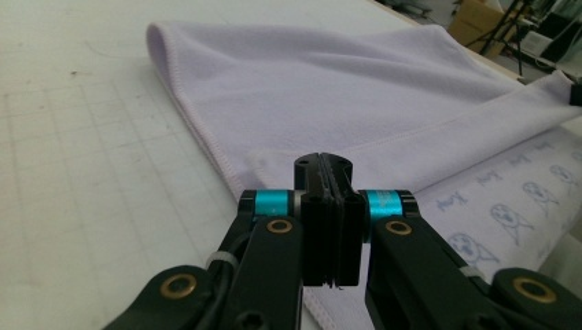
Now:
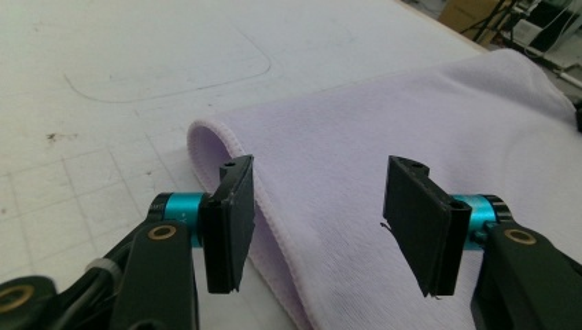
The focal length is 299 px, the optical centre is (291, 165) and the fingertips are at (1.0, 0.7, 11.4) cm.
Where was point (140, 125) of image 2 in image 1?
[135, 71]
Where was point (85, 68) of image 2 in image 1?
[100, 37]
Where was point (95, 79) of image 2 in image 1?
[106, 43]
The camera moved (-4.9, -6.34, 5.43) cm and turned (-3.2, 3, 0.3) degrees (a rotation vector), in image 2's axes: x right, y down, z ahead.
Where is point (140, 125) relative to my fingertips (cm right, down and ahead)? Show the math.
In image 1: (135, 71)
Lens distortion: small
Without the rotation = (135, 71) rotated by (3.2, -3, -0.3) degrees = (111, 50)
Disparity in y = 50 - 125 = -75 px
Pixels from centre = 50 - 165 = -115 px
Depth = (focal length * move down - pixels from centre * move ahead) / disparity = (299 * (-6.34) - (-115) * 5.43) / (-75) = (-1895.66 - (-624.45)) / (-75) = -1271.21 / (-75) = 16.9 cm
Right of the camera = (x - centre x) * depth / focal length = (140 - 291) * 16.9 / 299 = -8.5 cm
Down from the camera = (y - centre y) * depth / focal length = (125 - 165) * 16.9 / 299 = -2.3 cm
From the fingertips = (right, down, depth) - fingertips = (-8.5, -2.3, 16.9) - (1.0, 0.7, 11.4) = (-9.5, -3.0, 5.5) cm
Is that point where the fingertips would close? no
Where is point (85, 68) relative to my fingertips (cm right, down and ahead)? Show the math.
In image 1: (100, 37)
Lens distortion: small
Without the rotation = (100, 37) rotated by (3.2, -3, -0.3) degrees = (71, 13)
Disparity in y = 13 - 68 = -55 px
Pixels from centre = 13 - 165 = -152 px
Depth = (focal length * move down - pixels from centre * move ahead) / disparity = (299 * (-6.34) - (-152) * 5.43) / (-55) = (-1895.66 - (-825.36)) / (-55) = -1070.3 / (-55) = 19.5 cm
Right of the camera = (x - centre x) * depth / focal length = (85 - 291) * 19.5 / 299 = -13.4 cm
Down from the camera = (y - centre y) * depth / focal length = (68 - 165) * 19.5 / 299 = -6.3 cm
From the fingertips = (right, down, depth) - fingertips = (-13.4, -6.3, 19.5) - (1.0, 0.7, 11.4) = (-14.4, -7.0, 8.1) cm
Is that point where the fingertips would close? no
